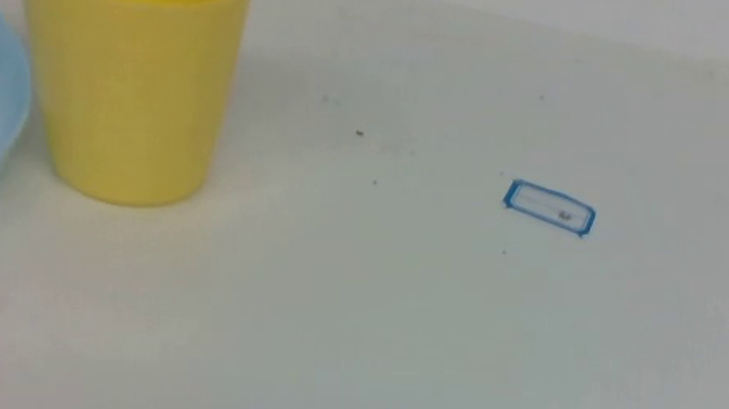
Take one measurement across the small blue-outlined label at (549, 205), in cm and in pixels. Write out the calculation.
Physical size ≈ 3.6 cm
Endpoints: (508, 189), (594, 224)
Size in pixels = √((594 - 508)² + (224 - 189)²) = 93 px
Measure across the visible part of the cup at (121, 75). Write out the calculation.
Physical size ≈ 6.2 cm
Endpoints: (34, 75), (233, 75)
Size in pixels = 233 - 34 = 199 px
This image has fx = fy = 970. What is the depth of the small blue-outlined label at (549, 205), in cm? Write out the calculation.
Distance from the camera = focal length × physical size / size in pixels = 970 × 3.6 / 93 = 37.5 cm
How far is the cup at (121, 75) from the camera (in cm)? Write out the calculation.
Distance from the camera = focal length × physical size / size in pixels = 970 × 6.2 / 199 = 30.2 cm
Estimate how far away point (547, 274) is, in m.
0.359
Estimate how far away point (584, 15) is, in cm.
50.3
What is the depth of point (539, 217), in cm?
38.2
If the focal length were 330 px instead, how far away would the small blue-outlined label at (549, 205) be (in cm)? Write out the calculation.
Distance from the camera = focal length × physical size / size in pixels = 330 × 3.6 / 93 = 12.8 cm
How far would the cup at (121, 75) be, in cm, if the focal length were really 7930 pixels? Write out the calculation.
Distance from the camera = focal length × physical size / size in pixels = 7930 × 6.2 / 199 = 247.1 cm
